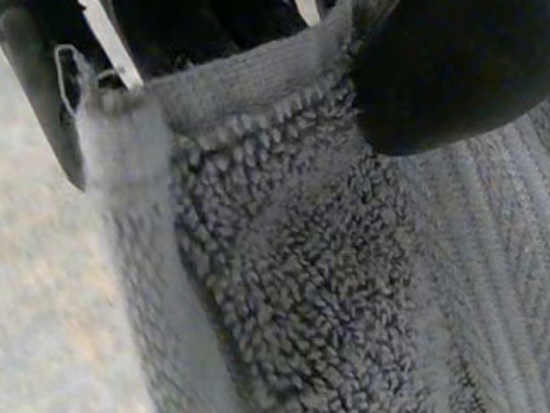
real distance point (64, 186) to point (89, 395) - 8 inches
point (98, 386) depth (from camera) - 25 inches
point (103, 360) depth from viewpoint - 25 inches
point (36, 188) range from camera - 24 inches
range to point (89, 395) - 25 inches
